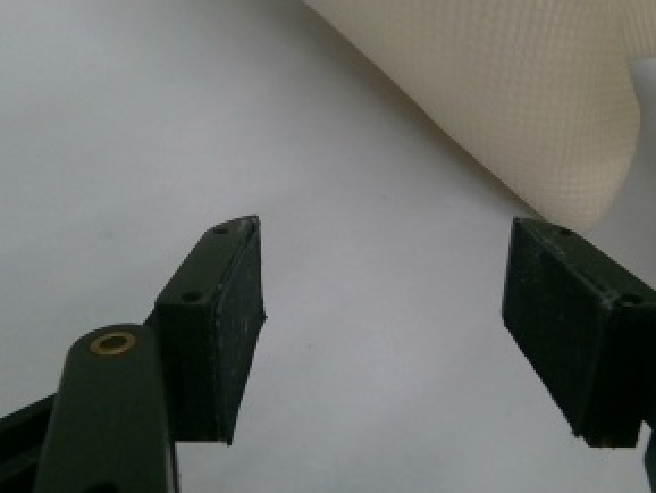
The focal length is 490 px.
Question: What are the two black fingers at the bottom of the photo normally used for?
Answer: They are used to grip and hold objects.

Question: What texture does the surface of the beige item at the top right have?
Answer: It has a fine grid of small raised squares, like a waffle weave.

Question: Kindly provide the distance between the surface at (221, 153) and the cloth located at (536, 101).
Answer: 13.0cm

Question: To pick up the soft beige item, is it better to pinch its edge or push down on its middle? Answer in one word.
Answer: Edge

